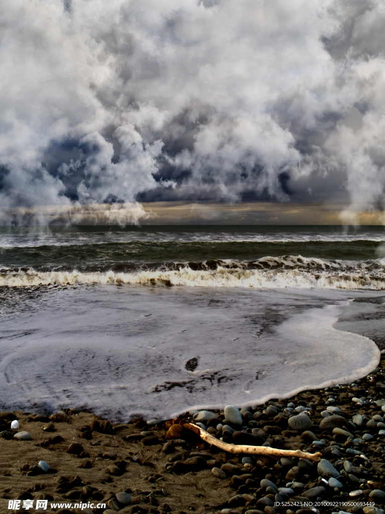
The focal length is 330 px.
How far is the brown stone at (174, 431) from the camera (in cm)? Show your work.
Edge pixels: (166, 431), (184, 431)
Actual size ≈ 16.7 cm
Size in pixels = 184 - 166 = 18 px
Distance from the camera = focal length × actual size / size in pixels = 330 × 16.7 / 18 = 306.2 cm
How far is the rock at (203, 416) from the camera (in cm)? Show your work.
Edge pixels: (193, 418), (215, 414)
Actual size ≈ 23.6 cm
Size in pixels = √((215 - 193)² + (418 - 414)²) = 22 px
Distance from the camera = focal length × actual size / size in pixels = 330 × 23.6 / 22 = 354.0 cm
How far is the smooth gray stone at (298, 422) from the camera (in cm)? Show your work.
Edge pixels: (287, 421), (311, 422)
Actual size ≈ 23.4 cm
Size in pixels = √((311 - 287)² + (422 - 421)²) = 24 px
Distance from the camera = focal length × actual size / size in pixels = 330 × 23.4 / 24 = 321.7 cm
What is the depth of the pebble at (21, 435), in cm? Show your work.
Edge pixels: (13, 436), (30, 436)
Actual size ≈ 16.1 cm
Size in pixels = 30 - 13 = 17 px
Distance from the camera = focal length × actual size / size in pixels = 330 × 16.1 / 17 = 312.5 cm
